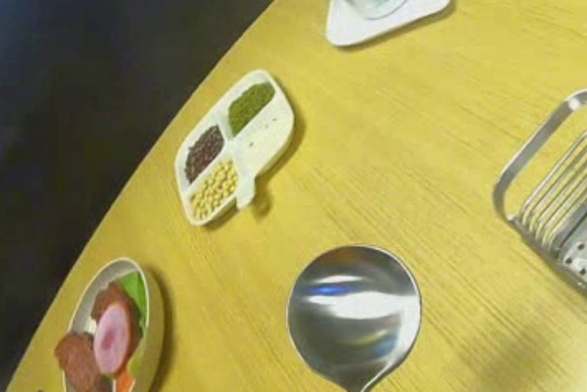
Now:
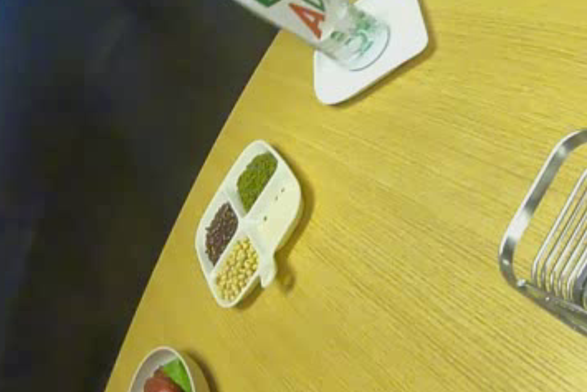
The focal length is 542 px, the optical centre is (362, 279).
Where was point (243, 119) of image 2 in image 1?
[248, 49]
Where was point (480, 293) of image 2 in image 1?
[455, 239]
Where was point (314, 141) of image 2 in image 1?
[316, 78]
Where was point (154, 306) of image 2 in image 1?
[121, 218]
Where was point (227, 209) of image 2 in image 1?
[215, 131]
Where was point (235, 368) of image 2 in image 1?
[194, 287]
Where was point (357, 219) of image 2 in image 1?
[345, 155]
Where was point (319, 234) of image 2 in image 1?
[304, 164]
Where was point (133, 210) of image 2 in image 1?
[117, 124]
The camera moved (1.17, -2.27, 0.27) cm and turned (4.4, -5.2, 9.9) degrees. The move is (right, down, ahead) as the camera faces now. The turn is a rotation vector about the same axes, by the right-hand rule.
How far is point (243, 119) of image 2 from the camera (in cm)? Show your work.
In image 1: (248, 49)
Lens distortion: too large to triangulate
Estimated depth ≈ 60.2 cm
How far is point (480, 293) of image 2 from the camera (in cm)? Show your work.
In image 1: (455, 239)
Lens distortion: too large to triangulate
Estimated depth ≈ 30.9 cm
